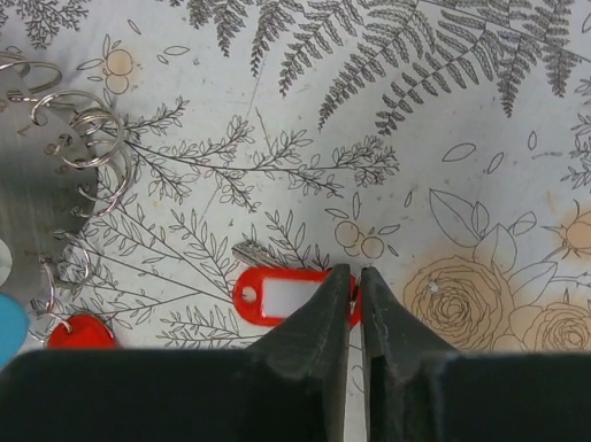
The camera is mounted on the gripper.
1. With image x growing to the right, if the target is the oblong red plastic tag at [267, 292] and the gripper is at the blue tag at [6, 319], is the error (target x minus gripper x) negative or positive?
Positive.
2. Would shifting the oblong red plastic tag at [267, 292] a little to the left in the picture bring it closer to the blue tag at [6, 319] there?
Yes.
